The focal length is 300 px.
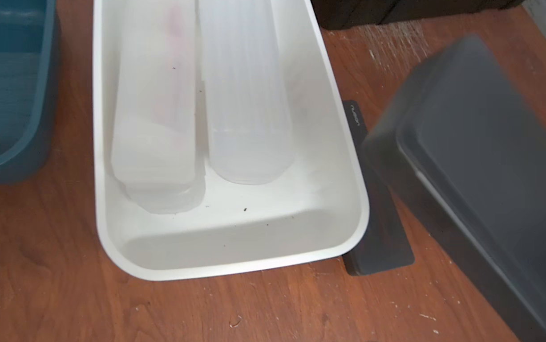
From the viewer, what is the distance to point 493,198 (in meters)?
0.152

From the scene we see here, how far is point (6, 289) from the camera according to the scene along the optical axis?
0.241m

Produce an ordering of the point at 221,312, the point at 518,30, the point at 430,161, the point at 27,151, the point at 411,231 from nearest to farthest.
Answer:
the point at 430,161 < the point at 27,151 < the point at 221,312 < the point at 411,231 < the point at 518,30

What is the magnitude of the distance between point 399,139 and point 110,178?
223 millimetres

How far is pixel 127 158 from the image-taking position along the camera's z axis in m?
0.229

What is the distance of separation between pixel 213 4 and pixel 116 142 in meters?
0.176

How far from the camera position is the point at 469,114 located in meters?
0.155

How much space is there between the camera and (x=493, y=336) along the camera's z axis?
381mm

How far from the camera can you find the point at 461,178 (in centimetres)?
14.5

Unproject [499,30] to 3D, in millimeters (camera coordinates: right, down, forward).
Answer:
(361, -215, 586)

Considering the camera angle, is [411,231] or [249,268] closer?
[249,268]

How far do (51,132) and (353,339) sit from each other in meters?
0.376

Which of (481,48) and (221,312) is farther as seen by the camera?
(221,312)

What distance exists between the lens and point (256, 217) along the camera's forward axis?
0.335 meters

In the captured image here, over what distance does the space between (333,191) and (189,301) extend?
0.185 meters

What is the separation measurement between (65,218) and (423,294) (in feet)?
1.323

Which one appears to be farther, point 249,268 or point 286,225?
point 286,225

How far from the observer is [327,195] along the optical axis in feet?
1.123

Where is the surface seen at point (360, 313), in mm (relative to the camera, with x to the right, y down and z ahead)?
(90, 145, 341)

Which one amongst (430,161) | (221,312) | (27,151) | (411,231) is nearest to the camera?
(430,161)

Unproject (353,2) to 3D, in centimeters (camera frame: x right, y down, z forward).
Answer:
(10.0, -20.8, 43.7)

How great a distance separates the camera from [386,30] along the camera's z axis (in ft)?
1.668

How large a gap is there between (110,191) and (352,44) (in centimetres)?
39.6
